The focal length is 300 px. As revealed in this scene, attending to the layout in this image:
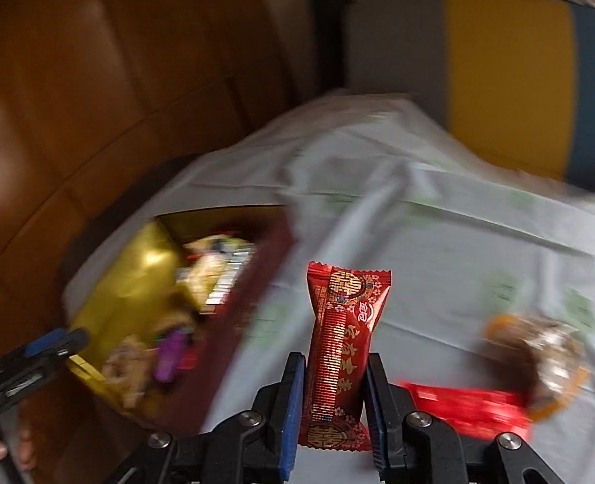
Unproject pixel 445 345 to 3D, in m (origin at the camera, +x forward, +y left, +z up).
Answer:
(0.217, -0.122, -0.084)

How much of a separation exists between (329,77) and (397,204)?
3.069 ft

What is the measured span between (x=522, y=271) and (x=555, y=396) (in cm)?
14.0

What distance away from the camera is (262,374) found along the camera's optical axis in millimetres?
250

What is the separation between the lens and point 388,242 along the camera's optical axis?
32.5cm

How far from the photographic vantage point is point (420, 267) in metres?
0.28

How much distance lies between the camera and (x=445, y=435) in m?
0.06

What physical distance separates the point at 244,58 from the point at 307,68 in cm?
33.0

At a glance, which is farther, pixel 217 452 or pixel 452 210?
pixel 452 210

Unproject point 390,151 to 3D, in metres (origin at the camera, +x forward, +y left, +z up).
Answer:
(0.498, -0.159, 0.163)

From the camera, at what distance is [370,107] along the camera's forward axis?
73.0 cm

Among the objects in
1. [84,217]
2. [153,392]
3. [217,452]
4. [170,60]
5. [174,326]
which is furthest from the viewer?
[170,60]

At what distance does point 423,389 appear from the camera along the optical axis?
0.18 metres

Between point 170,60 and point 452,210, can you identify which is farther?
point 170,60

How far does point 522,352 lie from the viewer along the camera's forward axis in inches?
6.74

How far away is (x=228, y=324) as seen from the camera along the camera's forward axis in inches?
9.86

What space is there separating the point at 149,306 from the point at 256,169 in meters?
0.32

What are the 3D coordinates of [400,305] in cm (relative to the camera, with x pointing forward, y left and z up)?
(25.8, -9.3, -5.7)

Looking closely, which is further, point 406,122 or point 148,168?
point 148,168

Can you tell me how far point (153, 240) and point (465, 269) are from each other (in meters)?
0.46

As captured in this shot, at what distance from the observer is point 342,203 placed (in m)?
0.40

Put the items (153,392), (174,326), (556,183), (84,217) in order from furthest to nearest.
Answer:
(84,217) > (556,183) > (174,326) > (153,392)

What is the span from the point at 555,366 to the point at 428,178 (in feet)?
1.00
